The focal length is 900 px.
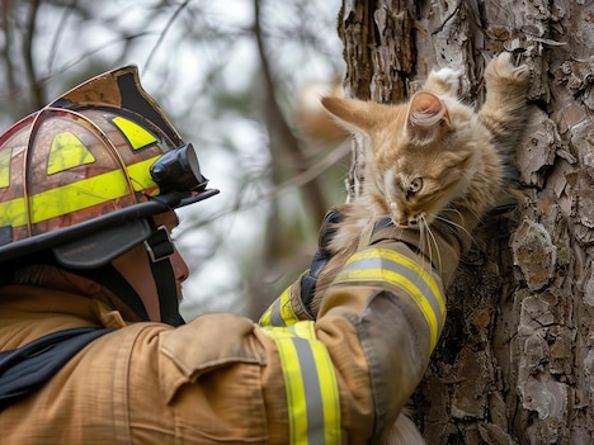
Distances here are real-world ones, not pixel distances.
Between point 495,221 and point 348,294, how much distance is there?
1.97ft

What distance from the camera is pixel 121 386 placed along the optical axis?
5.85 feet

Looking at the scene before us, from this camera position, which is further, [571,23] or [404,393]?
[571,23]

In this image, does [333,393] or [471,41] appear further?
[471,41]

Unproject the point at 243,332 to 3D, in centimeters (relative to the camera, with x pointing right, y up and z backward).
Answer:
(-11, -23, -183)

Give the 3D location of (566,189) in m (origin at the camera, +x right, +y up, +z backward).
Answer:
(0.67, 0.08, -2.24)

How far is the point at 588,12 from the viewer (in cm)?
227

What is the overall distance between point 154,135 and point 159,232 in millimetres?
296

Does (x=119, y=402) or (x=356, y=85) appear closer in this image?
(x=119, y=402)

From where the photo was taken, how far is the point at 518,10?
2.37 meters

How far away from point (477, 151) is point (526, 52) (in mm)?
283

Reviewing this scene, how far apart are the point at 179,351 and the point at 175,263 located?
1.95 ft

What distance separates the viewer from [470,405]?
2.36 metres

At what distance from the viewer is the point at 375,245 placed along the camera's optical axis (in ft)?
7.13

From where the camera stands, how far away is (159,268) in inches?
87.2

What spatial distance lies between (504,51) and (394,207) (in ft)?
1.71

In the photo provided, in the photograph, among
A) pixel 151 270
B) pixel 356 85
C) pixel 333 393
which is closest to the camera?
pixel 333 393

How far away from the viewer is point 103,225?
2.01 m

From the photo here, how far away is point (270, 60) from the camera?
546 centimetres

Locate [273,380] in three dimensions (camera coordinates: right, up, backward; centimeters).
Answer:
(-5, -31, -176)

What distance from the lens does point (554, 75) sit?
2308mm

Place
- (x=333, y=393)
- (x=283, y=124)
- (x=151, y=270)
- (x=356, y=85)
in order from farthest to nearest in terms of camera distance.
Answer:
(x=283, y=124), (x=356, y=85), (x=151, y=270), (x=333, y=393)

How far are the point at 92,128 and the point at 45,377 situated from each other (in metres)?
0.65
